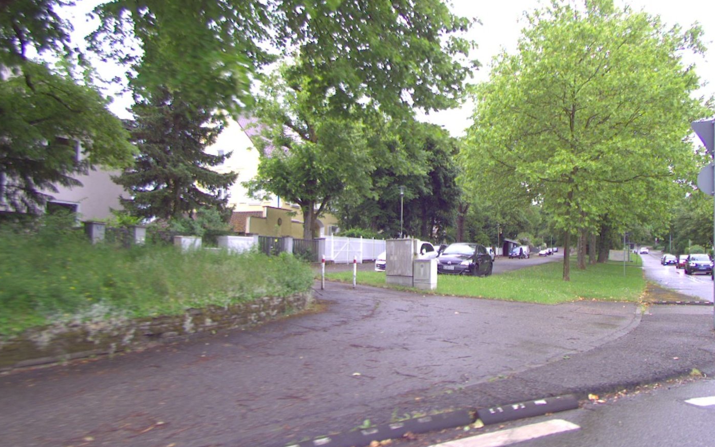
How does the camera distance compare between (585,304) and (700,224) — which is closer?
(585,304)

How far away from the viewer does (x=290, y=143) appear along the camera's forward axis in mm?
27846

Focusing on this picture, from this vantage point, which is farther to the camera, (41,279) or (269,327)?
(269,327)

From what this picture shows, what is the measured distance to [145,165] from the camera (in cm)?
2285

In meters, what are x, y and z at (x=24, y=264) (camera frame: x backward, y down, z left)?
(-6.80, 0.51, 4.18)

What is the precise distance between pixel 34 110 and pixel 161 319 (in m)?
9.44

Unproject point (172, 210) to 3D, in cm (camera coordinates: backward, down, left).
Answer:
(-2314, -50, 805)

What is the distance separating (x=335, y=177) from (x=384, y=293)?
62.3 ft

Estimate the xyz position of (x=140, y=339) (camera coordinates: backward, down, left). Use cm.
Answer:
(-654, 140, 268)

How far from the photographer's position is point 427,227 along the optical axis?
63898 mm

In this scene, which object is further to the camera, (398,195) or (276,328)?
(398,195)

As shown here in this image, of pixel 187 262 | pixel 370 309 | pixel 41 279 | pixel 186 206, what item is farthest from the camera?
pixel 186 206

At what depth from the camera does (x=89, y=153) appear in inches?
599

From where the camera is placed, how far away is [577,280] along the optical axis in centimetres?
2021

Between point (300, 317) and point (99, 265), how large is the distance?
3.29m

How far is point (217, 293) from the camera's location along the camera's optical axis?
7.88m

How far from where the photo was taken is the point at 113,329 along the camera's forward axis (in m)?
6.29

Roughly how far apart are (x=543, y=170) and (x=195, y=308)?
15.3m

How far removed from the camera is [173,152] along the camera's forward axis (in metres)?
22.8

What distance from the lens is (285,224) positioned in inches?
1396

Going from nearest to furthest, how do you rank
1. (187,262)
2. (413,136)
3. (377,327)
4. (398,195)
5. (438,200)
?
1. (413,136)
2. (377,327)
3. (187,262)
4. (398,195)
5. (438,200)

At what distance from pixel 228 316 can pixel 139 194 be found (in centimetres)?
1539

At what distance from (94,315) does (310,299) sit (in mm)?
5338
